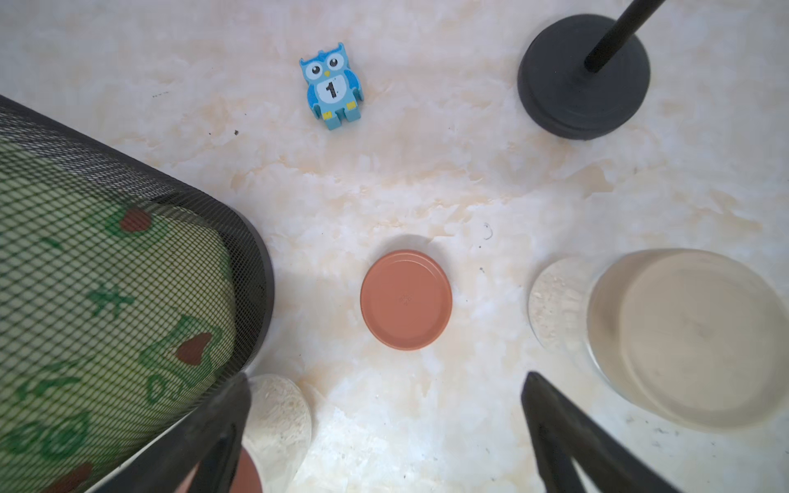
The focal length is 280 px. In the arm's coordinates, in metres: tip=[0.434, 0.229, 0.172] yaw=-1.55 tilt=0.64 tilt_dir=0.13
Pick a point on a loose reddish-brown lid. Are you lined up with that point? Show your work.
Loose reddish-brown lid: at (406, 298)
Where the gripper would land, going straight down: (400, 330)
Gap right in the image ~ 0.005 m
Gap up in the image ~ 0.025 m
Image right, in the arm's axes = (cos(yaw), sin(yaw)) = (cos(-1.55), sin(-1.55)) = (0.021, -1.000)
Image up, in the arm's axes = (-sin(yaw), cos(yaw)) = (1.000, 0.021)
Move = gap right * image right + gap up * image up = 0.005 * (0.021, -1.000) + 0.025 * (1.000, 0.021) = (0.025, -0.004) m
Target = tip + move = (0.434, 0.229) + (0.025, -0.004) = (0.459, 0.225) m
Length of the move = sqrt(0.025**2 + (-0.004)**2) = 0.025 m
Lined up (within 0.02 m)? 0.025 >= 0.02, so no
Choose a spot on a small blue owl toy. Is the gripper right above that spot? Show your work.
Small blue owl toy: at (335, 87)
Where the gripper would land, going straight down: (400, 330)
Gap right in the image ~ -0.062 m
Gap up in the image ~ 0.209 m
Image right, in the arm's axes = (cos(yaw), sin(yaw)) = (cos(-1.55), sin(-1.55)) = (0.021, -1.000)
Image up, in the arm's axes = (-sin(yaw), cos(yaw)) = (1.000, 0.021)
Move = gap right * image right + gap up * image up = -0.062 * (0.021, -1.000) + 0.209 * (1.000, 0.021) = (0.208, 0.066) m
Target = tip + move = (0.434, 0.229) + (0.208, 0.066) = (0.642, 0.295) m
Length of the move = sqrt(0.208**2 + 0.066**2) = 0.218 m
Lined up (within 0.02 m)? 0.218 >= 0.02, so no
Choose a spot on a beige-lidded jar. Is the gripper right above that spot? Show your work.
Beige-lidded jar: at (691, 337)
Where the gripper would land, going straight down: (400, 330)
Gap right in the image ~ 0.143 m
Gap up in the image ~ 0.012 m (measured parallel to the ground, though from here the point appears below the landing spot)
Image right, in the arm's axes = (cos(yaw), sin(yaw)) = (cos(-1.55), sin(-1.55)) = (0.021, -1.000)
Image up, in the arm's axes = (-sin(yaw), cos(yaw)) = (1.000, 0.021)
Move = gap right * image right + gap up * image up = 0.143 * (0.021, -1.000) + 0.012 * (1.000, 0.021) = (0.015, -0.143) m
Target = tip + move = (0.434, 0.229) + (0.015, -0.143) = (0.449, 0.086) m
Length of the move = sqrt(0.015**2 + (-0.143)**2) = 0.144 m
Lined up (within 0.02 m)? 0.144 >= 0.02, so no
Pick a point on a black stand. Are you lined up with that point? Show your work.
Black stand: at (583, 77)
Where the gripper would land, going straight down: (400, 330)
Gap right in the image ~ 0.169 m
Gap up in the image ~ 0.213 m
Image right, in the arm's axes = (cos(yaw), sin(yaw)) = (cos(-1.55), sin(-1.55)) = (0.021, -1.000)
Image up, in the arm's axes = (-sin(yaw), cos(yaw)) = (1.000, 0.021)
Move = gap right * image right + gap up * image up = 0.169 * (0.021, -1.000) + 0.213 * (1.000, 0.021) = (0.217, -0.165) m
Target = tip + move = (0.434, 0.229) + (0.217, -0.165) = (0.651, 0.064) m
Length of the move = sqrt(0.217**2 + (-0.165)**2) = 0.273 m
Lined up (within 0.02 m)? 0.273 >= 0.02, so no
